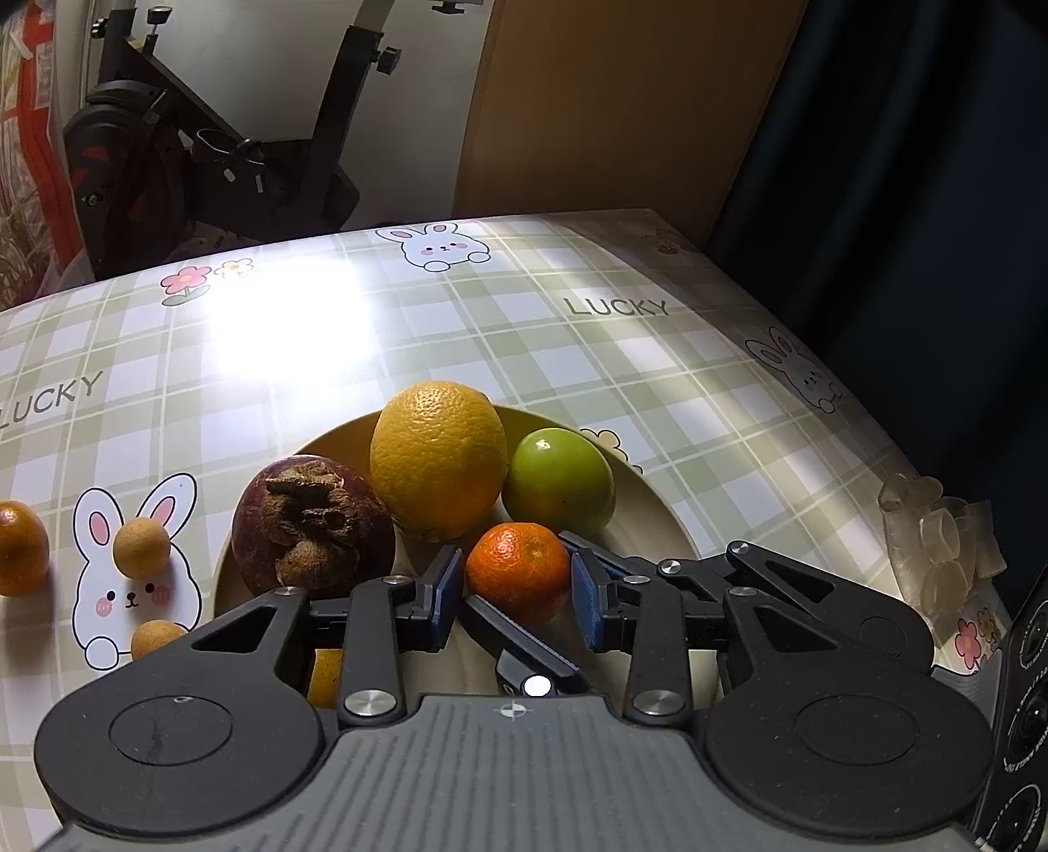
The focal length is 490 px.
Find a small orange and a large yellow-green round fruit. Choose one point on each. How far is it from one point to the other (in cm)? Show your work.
Small orange: at (518, 566), depth ~ 15.2 cm
Large yellow-green round fruit: at (438, 442), depth ~ 17.3 cm
Difference across the image ~ 4.8 cm
Depth difference = 17.3 - 15.2 = 2.1 cm
Total distance = sqrt(difference across the image**2 + depth difference**2) = sqrt(4.8**2 + 2.1**2) = 5.2 cm
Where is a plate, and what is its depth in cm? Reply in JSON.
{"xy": [646, 527], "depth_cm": 20.9}
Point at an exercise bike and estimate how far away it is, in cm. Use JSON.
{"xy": [162, 173], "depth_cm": 70.6}
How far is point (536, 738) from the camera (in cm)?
5.4
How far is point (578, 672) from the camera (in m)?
0.120
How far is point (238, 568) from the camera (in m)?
0.155
